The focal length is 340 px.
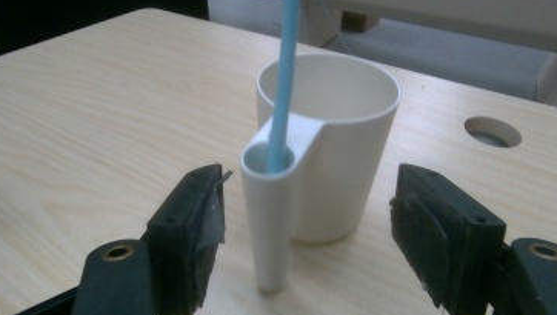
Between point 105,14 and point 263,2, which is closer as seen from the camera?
point 105,14

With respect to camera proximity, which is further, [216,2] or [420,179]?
[216,2]

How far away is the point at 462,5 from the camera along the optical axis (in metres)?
1.30

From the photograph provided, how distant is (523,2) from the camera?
1.21 meters

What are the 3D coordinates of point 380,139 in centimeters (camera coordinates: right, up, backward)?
(5.2, 0.9, -16.9)

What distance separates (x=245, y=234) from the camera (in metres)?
0.22

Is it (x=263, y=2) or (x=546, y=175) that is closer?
(x=546, y=175)

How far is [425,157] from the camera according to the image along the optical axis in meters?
0.28

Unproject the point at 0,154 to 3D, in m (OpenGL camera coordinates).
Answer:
(-0.227, 0.002, -0.273)

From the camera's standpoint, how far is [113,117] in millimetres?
315

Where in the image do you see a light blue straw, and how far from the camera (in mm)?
(285,66), 107 mm

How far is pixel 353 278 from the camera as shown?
0.644 ft

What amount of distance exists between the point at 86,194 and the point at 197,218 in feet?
0.68

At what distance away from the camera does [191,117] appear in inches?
12.53

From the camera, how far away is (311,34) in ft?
5.97

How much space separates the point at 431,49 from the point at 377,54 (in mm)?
357

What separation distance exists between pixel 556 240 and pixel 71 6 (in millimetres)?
1258

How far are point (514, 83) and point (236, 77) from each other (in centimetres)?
188.2
